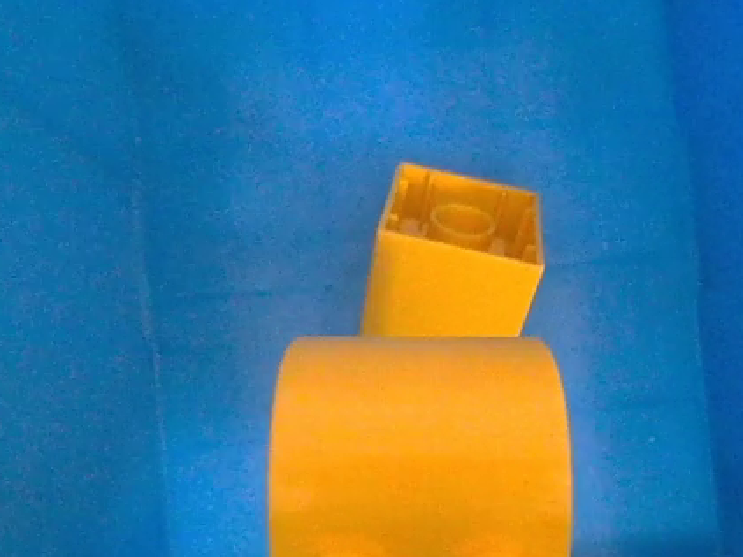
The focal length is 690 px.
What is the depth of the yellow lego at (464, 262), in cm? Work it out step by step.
Physical size ~ 3.2 cm
Opposite edges: (374, 247), (542, 275)
Apparent size = sqrt((542 - 374)**2 + (275 - 247)**2) = 170 px
Depth = focal length * physical size / apparent size = 690 * 3.2 / 170 = 13.0 cm
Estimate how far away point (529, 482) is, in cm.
6.7
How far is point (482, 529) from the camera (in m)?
0.067
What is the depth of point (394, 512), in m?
0.067
